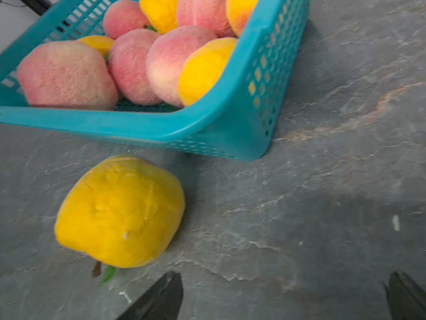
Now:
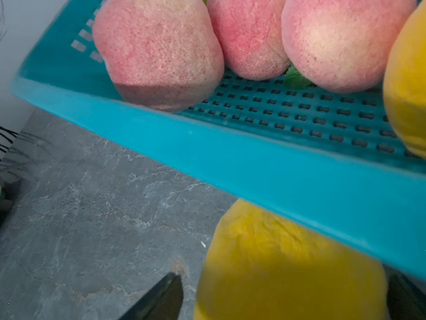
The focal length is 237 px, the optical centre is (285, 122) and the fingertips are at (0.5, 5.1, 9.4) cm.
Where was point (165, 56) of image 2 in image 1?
[66, 86]
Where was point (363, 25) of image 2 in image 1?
[176, 69]
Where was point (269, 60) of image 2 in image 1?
[149, 90]
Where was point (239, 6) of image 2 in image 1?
[124, 57]
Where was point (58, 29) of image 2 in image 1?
out of view
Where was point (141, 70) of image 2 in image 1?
[48, 95]
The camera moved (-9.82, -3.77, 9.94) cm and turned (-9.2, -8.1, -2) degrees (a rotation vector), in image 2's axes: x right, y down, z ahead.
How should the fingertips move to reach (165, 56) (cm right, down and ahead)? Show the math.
Same point in image 1: (66, 86)
Lens distortion: small
With the camera's turn undone = (66, 86) rotated by (9.2, 8.1, 2) degrees = (116, 45)
Parallax in x = 116 − 165 = -49 px
Pixels from centre = 116 − 285 = -169 px
Depth = (focal length × move right − pixels from centre × move ahead) / parallax = (237 × (-9.82) − (-169) × 9.94) / (-49) = (-2327.34 − (-1679.86)) / (-49) = -647.48 / (-49) = 13.2 cm
Right of the camera ≈ -6.6 cm
Down from the camera ≈ -3.4 cm
From the fingertips = (right, down, depth) − fingertips = (-6.6, -3.4, 13.2) − (0.5, 5.1, 9.4) = (-7.1, -8.5, 3.8) cm
Would the fingertips close on that exact spot? no
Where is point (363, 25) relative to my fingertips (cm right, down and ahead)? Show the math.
Same point in image 1: (176, 69)
Lens distortion: small
With the camera's turn undone = (176, 69) rotated by (9.2, 8.1, 2) degrees = (213, 28)
Parallax in x = 213 − 363 = -150 px
Pixels from centre = 213 − 285 = -72 px
Depth = (focal length × move right − pixels from centre × move ahead) / parallax = (237 × (-9.82) − (-72) × 9.94) / (-150) = (-2327.34 − (-715.68)) / (-150) = -1611.66 / (-150) = 10.7 cm
Right of the camera ≈ 3.5 cm
Down from the camera ≈ -4.0 cm
From the fingertips = (right, down, depth) − fingertips = (3.5, -4.0, 10.7) − (0.5, 5.1, 9.4) = (3.0, -9.1, 1.3) cm
Would the fingertips close on that exact spot? no
